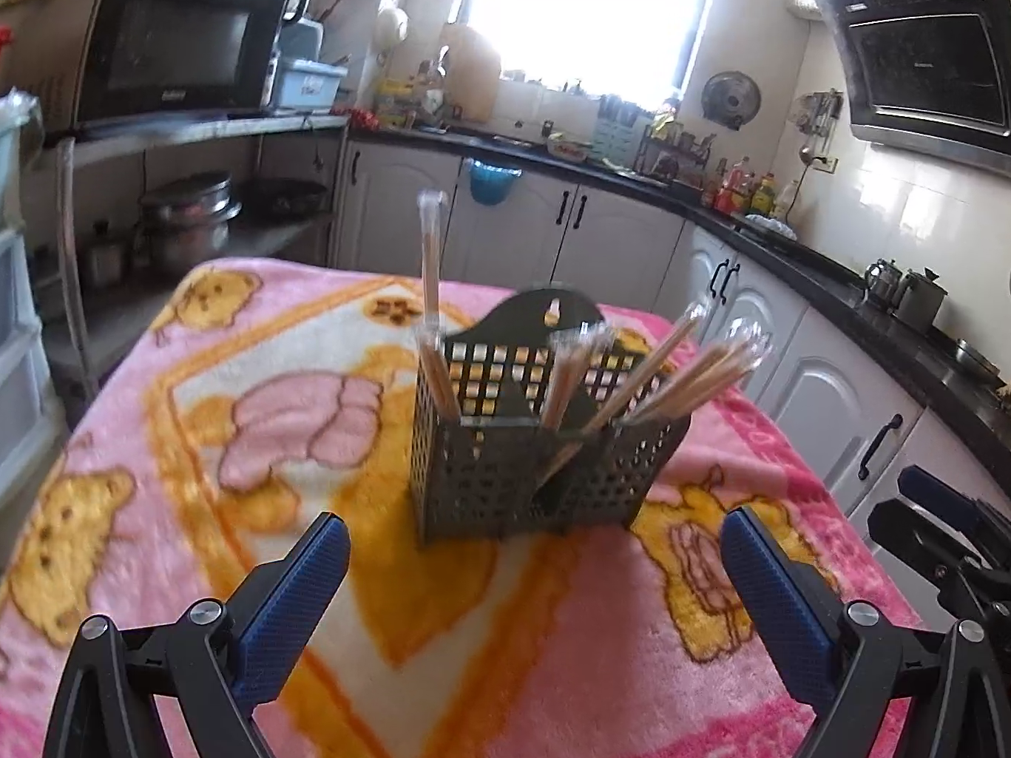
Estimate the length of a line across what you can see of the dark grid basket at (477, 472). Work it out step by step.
Real span: about 17.4 cm
Edges: (533, 291), (557, 530)
Span in pixels = sqrt((557 - 533)^2 + (530 - 291)^2) = 240 px
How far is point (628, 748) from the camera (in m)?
0.199
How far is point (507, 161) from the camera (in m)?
1.408
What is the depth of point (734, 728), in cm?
21.4
